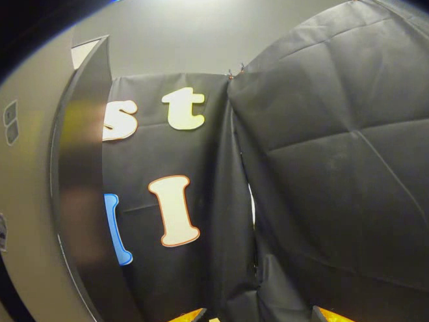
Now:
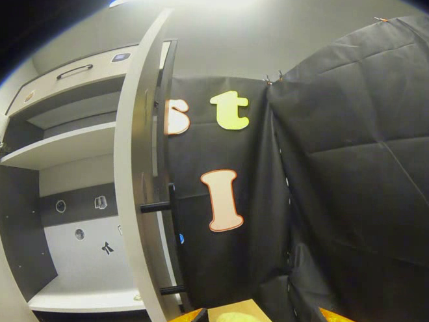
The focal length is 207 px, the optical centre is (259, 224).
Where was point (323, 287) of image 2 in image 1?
[297, 302]
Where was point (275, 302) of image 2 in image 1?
[244, 320]
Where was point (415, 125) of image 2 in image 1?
[398, 106]
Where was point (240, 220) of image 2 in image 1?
[196, 232]
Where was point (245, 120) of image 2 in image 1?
[200, 118]
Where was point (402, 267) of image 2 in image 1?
[385, 288]
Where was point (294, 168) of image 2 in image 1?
[254, 169]
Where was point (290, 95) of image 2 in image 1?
[250, 87]
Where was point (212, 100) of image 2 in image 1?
[164, 98]
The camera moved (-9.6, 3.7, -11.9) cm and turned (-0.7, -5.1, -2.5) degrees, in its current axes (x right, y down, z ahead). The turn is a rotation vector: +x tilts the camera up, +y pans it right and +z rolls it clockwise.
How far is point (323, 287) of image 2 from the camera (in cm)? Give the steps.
Match in image 1: (297, 302)
Lens distortion: too large to triangulate
Depth ≈ 90.1 cm
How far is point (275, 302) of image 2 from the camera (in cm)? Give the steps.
Match in image 1: (244, 320)
Lens distortion: too large to triangulate
Depth ≈ 103.7 cm
